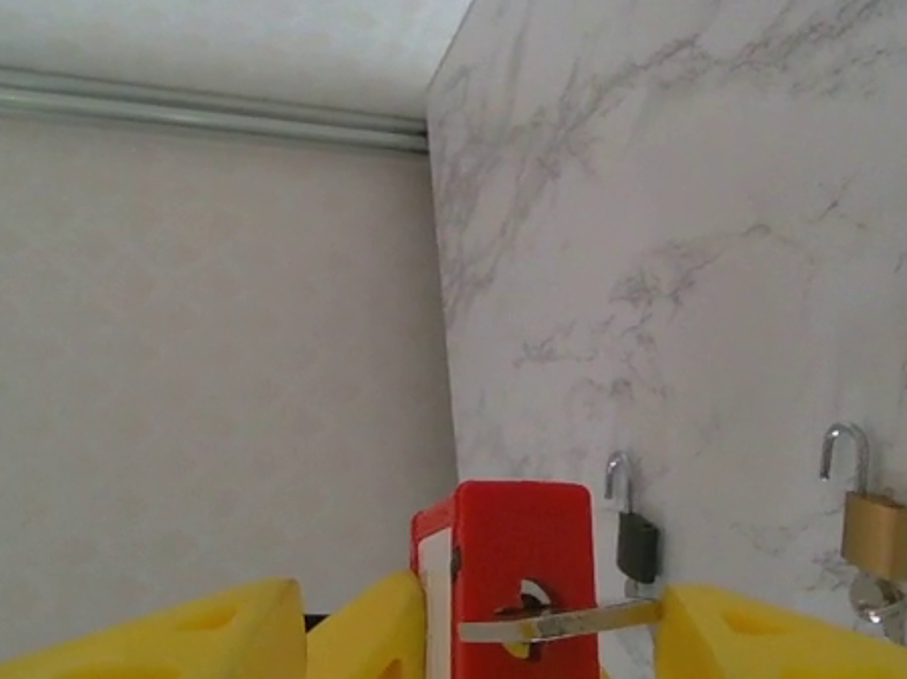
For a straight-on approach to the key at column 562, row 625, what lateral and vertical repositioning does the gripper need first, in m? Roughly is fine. right: 0.01, down: 0.01
